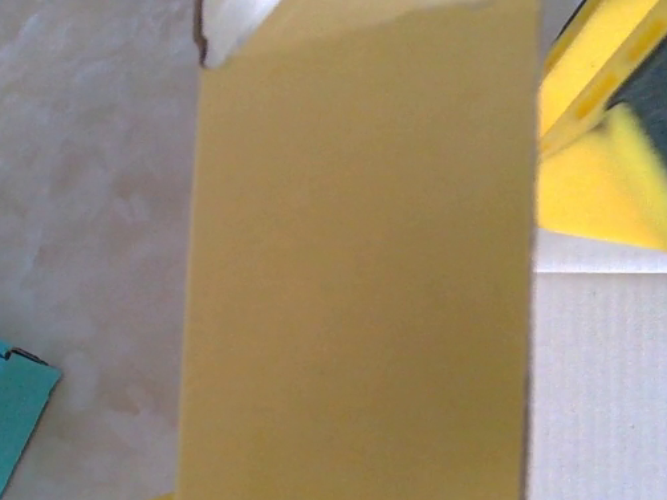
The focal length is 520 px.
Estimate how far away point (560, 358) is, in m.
0.205
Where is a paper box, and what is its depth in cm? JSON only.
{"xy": [356, 326], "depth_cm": 4.7}
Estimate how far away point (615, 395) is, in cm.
19.9
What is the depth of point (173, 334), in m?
0.223
